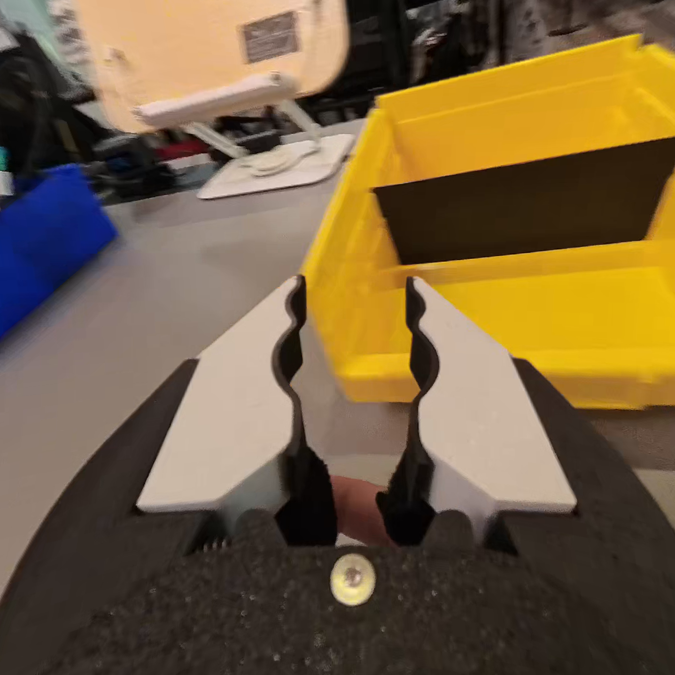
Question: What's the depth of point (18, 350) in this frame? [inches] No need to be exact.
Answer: ~17 inches

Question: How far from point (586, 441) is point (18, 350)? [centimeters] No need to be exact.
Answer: ~53 centimeters

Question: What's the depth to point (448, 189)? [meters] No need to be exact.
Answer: ~0.26 meters

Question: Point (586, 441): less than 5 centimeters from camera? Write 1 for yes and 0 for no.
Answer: 0

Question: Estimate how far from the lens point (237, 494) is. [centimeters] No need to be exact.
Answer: ~7 centimeters

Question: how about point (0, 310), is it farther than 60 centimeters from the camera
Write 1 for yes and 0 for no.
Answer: 0

